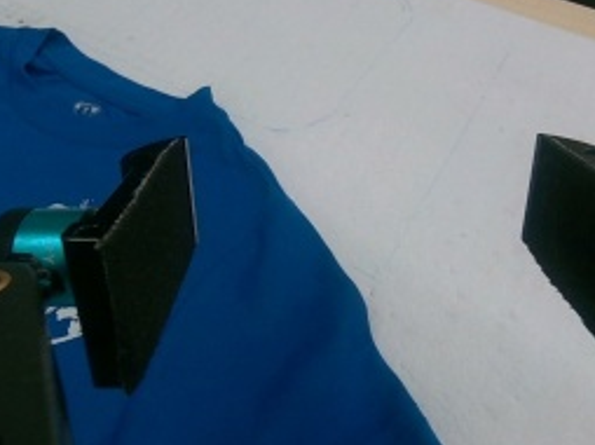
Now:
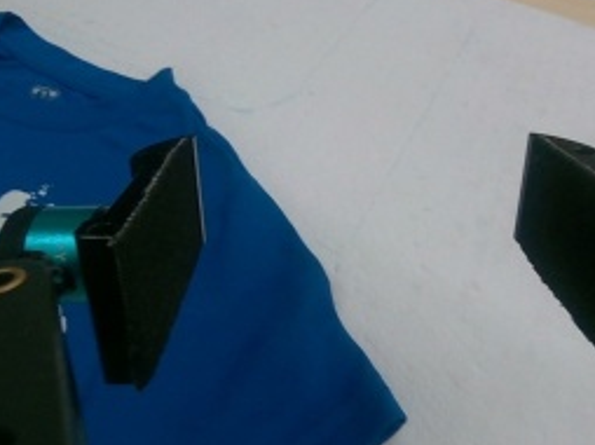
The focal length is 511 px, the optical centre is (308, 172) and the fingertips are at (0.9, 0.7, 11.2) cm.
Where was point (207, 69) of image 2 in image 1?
[244, 88]
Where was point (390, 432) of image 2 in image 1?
out of view
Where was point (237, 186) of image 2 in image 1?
[274, 207]
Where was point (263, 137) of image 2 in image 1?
[299, 157]
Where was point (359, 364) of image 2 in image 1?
[394, 392]
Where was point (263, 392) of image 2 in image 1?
[297, 417]
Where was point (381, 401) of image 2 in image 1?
[417, 431]
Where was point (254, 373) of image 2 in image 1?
[288, 398]
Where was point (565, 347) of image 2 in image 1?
out of view
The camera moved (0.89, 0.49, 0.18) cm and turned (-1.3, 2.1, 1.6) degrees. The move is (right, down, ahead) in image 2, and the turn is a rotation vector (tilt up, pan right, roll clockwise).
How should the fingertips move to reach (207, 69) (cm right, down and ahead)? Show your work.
Same point in image 1: (244, 88)
Lens distortion: small, but the point shifts too little to triangulate reliably
Estimated depth ≈ 31.0 cm
Right of the camera = (x - centre x) × depth / focal length = (207 - 308) × 31.0 / 511 = -6.1 cm
Down from the camera = (y - centre y) × depth / focal length = (69 - 172) × 31.0 / 511 = -6.2 cm
Offset = (right, down, depth) - fingertips = (-6.1, -6.2, 31.0) - (0.9, 0.7, 11.2) = (-7.0, -6.9, 19.8) cm
If I closed now, would that point be between the fingertips? no
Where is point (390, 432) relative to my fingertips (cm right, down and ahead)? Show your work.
Same point in image 1: out of view, so can't triangulate
Estimated depth ≈ 17.7 cm
Right of the camera = (x - centre x) × depth / focal length = (390 - 308) × 17.7 / 511 = 2.8 cm
Down from the camera = (y - centre y) × depth / focal length = (432 - 172) × 17.7 / 511 = 9.0 cm
Offset = (right, down, depth) - fingertips = (2.8, 9.0, 17.7) - (0.9, 0.7, 11.2) = (1.9, 8.3, 6.5) cm
If I closed now, would that point be between the fingertips? no
